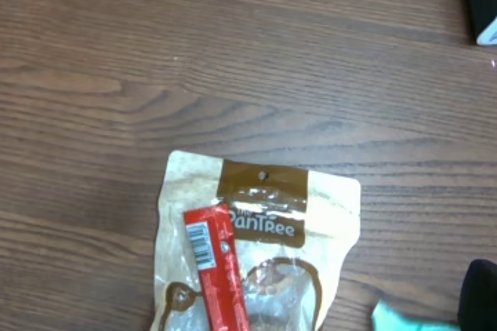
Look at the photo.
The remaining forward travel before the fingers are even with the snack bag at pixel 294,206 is 21 cm.
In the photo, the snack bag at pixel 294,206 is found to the right of the gripper.
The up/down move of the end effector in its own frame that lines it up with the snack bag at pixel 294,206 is 13 cm down.
